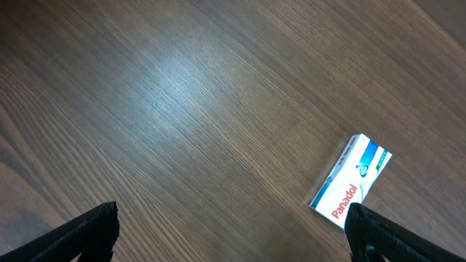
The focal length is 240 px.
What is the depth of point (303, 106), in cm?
34.3
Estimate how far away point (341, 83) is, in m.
0.353
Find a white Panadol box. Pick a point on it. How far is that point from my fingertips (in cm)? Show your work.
Where the fingertips would meet: pixel (230, 214), depth ≈ 9.5 cm
White Panadol box: pixel (362, 160), depth ≈ 30.9 cm
Forward = object depth − fingertip depth = 30.9 − 9.5 = 21.4 cm
Right of the fingertips ≈ 17.1 cm
Down from the fingertips ≈ 0.5 cm
Straight-line distance = √(forward² + right² + down²) = √(21.4² + 17.1² + 0.5²) = 27.4 cm
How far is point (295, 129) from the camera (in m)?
0.337
